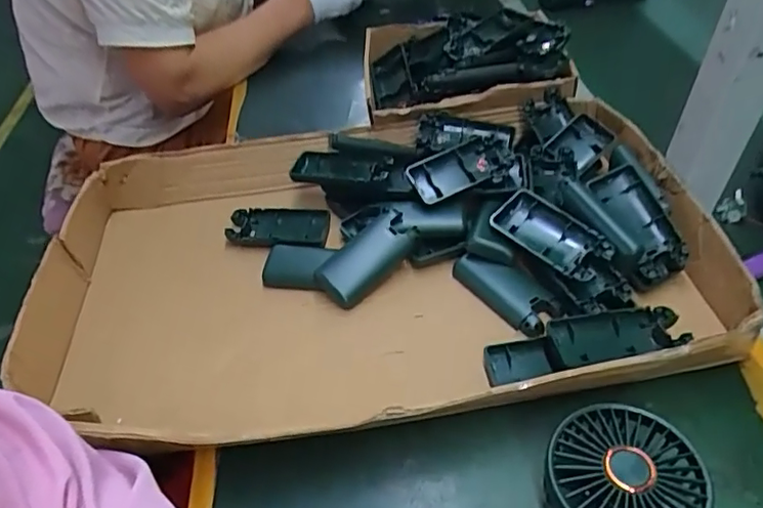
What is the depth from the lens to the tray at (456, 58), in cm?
62.5
